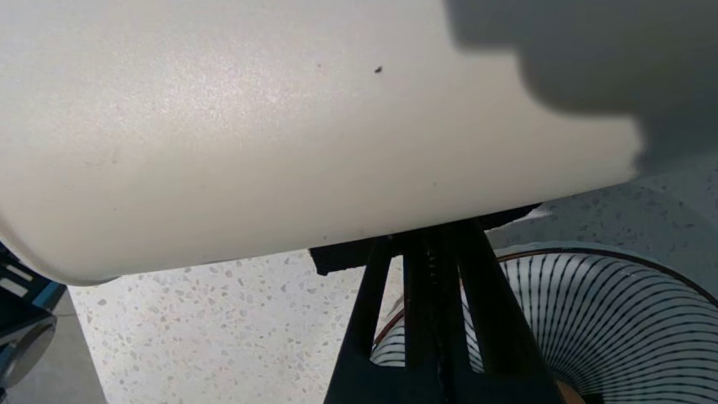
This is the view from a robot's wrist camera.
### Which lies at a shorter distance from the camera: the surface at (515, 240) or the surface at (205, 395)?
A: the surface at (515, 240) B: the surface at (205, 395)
A

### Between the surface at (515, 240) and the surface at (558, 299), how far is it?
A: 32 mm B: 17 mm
A

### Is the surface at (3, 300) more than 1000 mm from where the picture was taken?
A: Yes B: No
B

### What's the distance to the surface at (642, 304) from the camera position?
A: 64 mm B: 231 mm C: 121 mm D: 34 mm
B

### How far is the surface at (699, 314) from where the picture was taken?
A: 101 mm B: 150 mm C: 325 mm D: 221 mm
D

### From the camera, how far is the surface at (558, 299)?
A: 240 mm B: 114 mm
A

